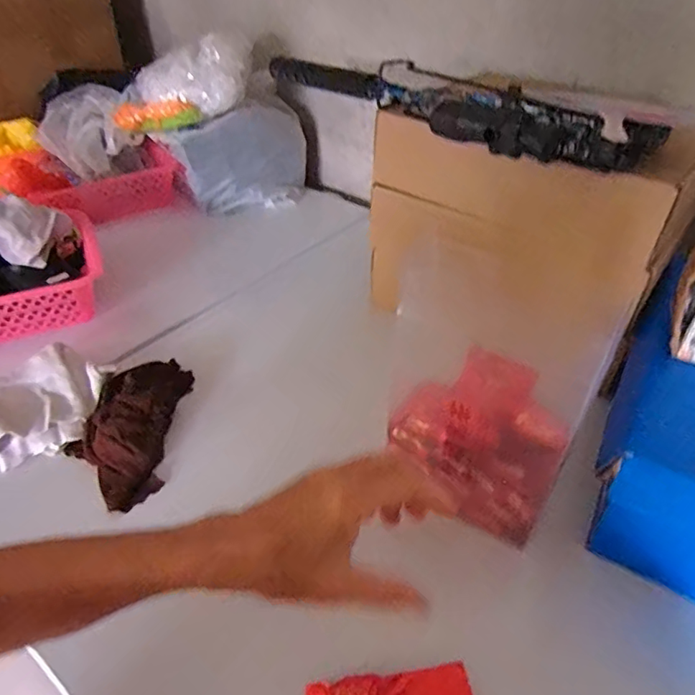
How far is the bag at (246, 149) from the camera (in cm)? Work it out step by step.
Endpoints: (169, 148), (306, 148)
Physical span ≈ 24.1 cm
Span in the image = 306 − 169 = 137 px
Focal length ≈ 530 px
Distance from the camera = focal length × physical span / span in the image = 530 × 24.1 / 137 = 93.2 cm
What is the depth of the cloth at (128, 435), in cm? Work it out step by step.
Endpoints: (191, 371), (107, 509)
Physical span ≈ 16.2 cm
Span in the image = √((191 − 107)² + (509 − 371)²) = 162 px
Distance from the camera = focal length × physical span / span in the image = 530 × 16.2 / 162 = 53.0 cm
